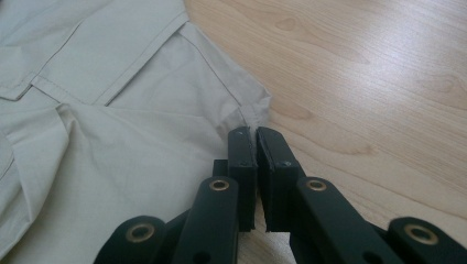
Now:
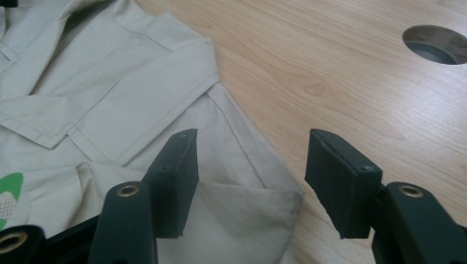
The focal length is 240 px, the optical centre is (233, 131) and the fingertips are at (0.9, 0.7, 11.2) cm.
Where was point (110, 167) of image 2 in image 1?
[94, 107]
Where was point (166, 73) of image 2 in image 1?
[132, 13]
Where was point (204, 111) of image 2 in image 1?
[178, 49]
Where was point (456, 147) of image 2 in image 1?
[412, 67]
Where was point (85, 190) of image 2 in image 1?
[70, 132]
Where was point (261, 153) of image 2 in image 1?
[240, 83]
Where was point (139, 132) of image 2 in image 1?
[113, 74]
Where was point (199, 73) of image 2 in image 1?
[168, 11]
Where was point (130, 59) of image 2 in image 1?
[88, 3]
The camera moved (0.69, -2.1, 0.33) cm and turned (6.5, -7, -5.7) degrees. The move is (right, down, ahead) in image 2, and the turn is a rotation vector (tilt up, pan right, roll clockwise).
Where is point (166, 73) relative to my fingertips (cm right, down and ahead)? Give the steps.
Match in image 1: (132, 13)
Lens distortion: small
Corrected for the turn = (132, 13) rotated by (-6.5, 7, 5.7) degrees = (179, 42)
Disparity in y = 42 - 73 = -31 px
Pixels from centre = 42 - 131 = -89 px
Depth = (focal length * move down - pixels from centre * move ahead) / disparity = (240 * (-2.1) - (-89) * 0.33) / (-31) = (-504 - (-29.37)) / (-31) = -474.63 / (-31) = 15.3 cm
Right of the camera = (x - centre x) * depth / focal length = (166 - 233) * 15.3 / 240 = -4.3 cm
Down from the camera = (y - centre y) * depth / focal length = (73 - 131) * 15.3 / 240 = -3.7 cm
Offset = (right, down, depth) - fingertips = (-4.3, -3.7, 15.3) - (0.9, 0.7, 11.2) = (-5.2, -4.4, 4.1) cm
Between the fingers? no
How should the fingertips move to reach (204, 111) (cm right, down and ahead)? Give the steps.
Match in image 1: (178, 49)
Lens distortion: small
Corrected for the turn = (178, 49) rotated by (-6.5, 7, 5.7) degrees = (216, 76)
Disparity in y = 76 - 111 = -35 px
Pixels from centre = 76 - 131 = -55 px
Depth = (focal length * move down - pixels from centre * move ahead) / disparity = (240 * (-2.1) - (-55) * 0.33) / (-35) = (-504 - (-18.15)) / (-35) = -485.85 / (-35) = 13.9 cm
Right of the camera = (x - centre x) * depth / focal length = (204 - 233) * 13.9 / 240 = -1.7 cm
Down from the camera = (y - centre y) * depth / focal length = (111 - 131) * 13.9 / 240 = -1.2 cm
Offset = (right, down, depth) - fingertips = (-1.7, -1.2, 13.9) - (0.9, 0.7, 11.2) = (-2.6, -1.9, 2.7) cm
Between the fingers? no
